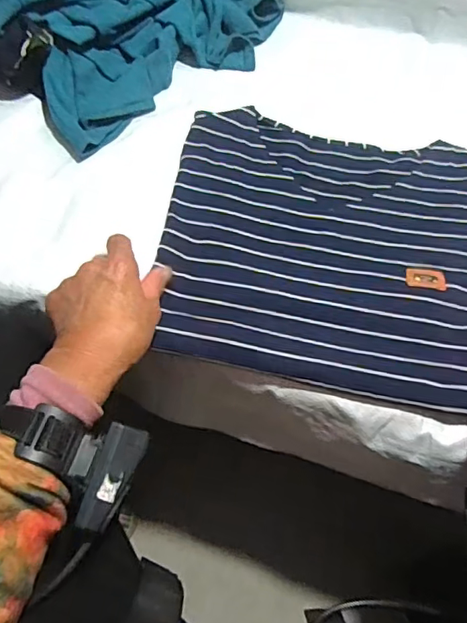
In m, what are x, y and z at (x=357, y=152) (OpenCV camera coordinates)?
(0.134, -0.172, 0.561)

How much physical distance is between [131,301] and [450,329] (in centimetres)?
28.2

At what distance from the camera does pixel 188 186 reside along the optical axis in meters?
0.53

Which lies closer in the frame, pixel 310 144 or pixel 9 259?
pixel 9 259

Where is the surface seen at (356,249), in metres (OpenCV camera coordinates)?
(0.119, -0.061, 0.516)

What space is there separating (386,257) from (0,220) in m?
0.38

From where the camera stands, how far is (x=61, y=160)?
1.779 ft

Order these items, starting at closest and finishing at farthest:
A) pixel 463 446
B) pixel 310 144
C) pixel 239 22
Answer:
pixel 463 446 < pixel 310 144 < pixel 239 22

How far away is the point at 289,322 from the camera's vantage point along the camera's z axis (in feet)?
1.63

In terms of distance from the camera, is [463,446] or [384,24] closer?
[463,446]

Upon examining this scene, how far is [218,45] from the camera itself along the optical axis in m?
0.61

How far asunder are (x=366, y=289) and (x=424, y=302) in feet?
0.17

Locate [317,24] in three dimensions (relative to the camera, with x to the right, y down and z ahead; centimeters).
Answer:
(11.0, -37.8, 66.7)

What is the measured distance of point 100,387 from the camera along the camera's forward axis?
1.219 ft

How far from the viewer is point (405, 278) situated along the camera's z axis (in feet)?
1.63

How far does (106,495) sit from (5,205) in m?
0.31

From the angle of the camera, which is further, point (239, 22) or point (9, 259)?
point (239, 22)

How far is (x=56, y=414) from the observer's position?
0.36 m

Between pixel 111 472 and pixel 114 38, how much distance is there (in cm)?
48.4

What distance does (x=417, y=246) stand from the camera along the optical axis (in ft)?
1.70

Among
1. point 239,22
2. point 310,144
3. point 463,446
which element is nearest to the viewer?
point 463,446

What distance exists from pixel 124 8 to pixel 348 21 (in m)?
0.29

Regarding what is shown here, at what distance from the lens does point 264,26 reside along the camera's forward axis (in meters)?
0.64
